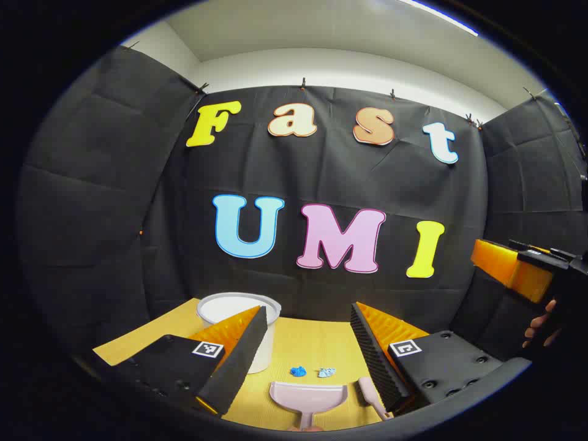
Prompt: How far off is the white garbage bin at 230,307 from whoever took this picture?
Response: 490 millimeters

Prompt: How far away does the surface at 397,87 sit from the point where this was shot?
Response: 737 millimeters

Prompt: The surface at 343,343 and the surface at 225,144: how much farther off is the second one?
Response: 219 millimeters

Prompt: How far would I have to move to get from the surface at 397,87 to the white garbage bin at 230,307 in a straight line?
Response: 1378 millimeters

Prompt: the depth at the surface at 302,196?
Response: 769 millimeters

Prompt: Between the surface at 225,144 and the surface at 302,196, what's the distance?
Response: 462 millimeters

